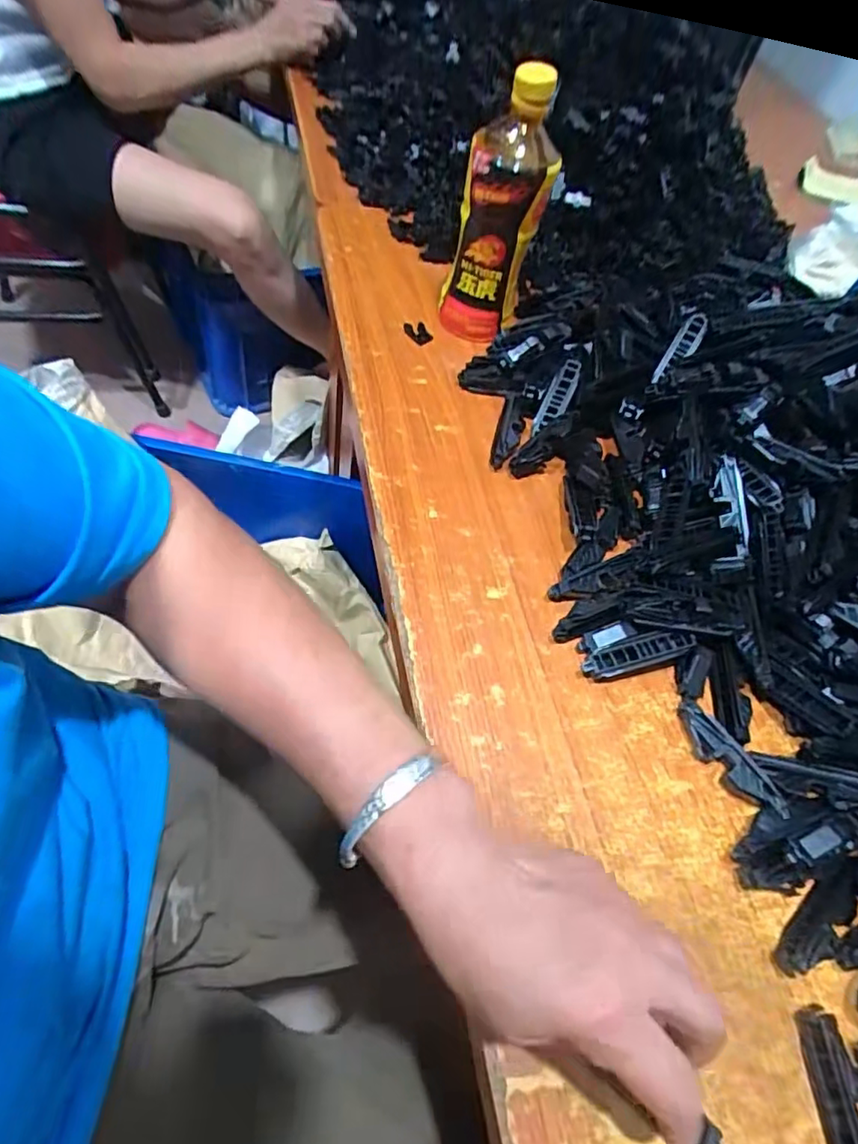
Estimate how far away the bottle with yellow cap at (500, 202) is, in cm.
48.9
